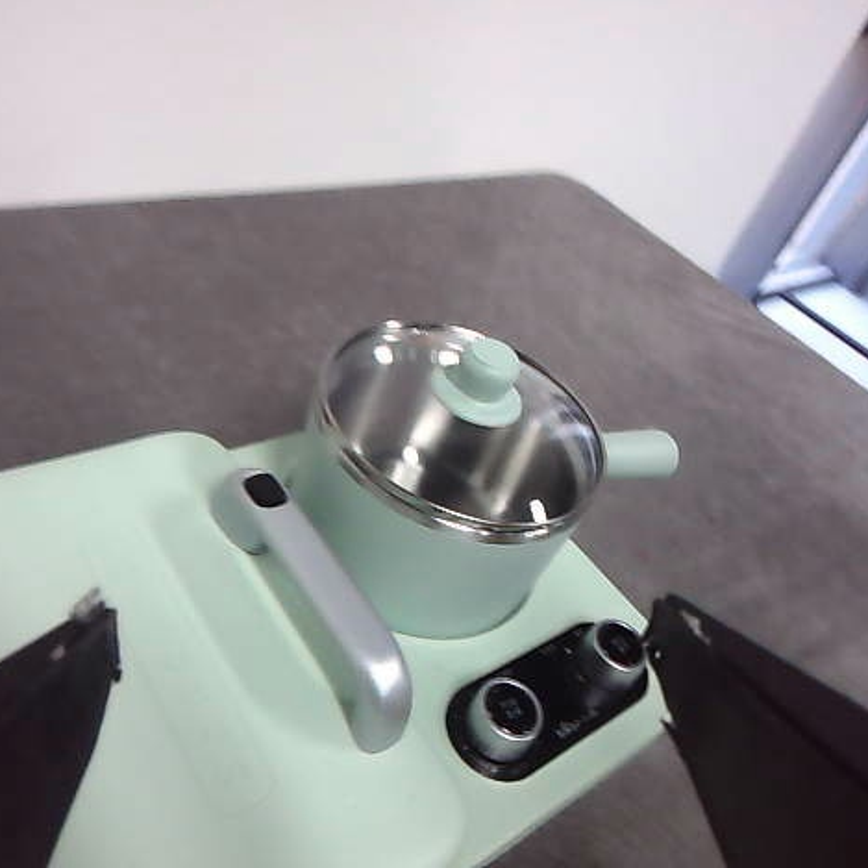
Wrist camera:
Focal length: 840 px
From one end to the other, the lid seen at (452, 424) is roughly 15.0 centimeters.
The width across the knob seen at (506, 719) works out to 3.3 centimeters.
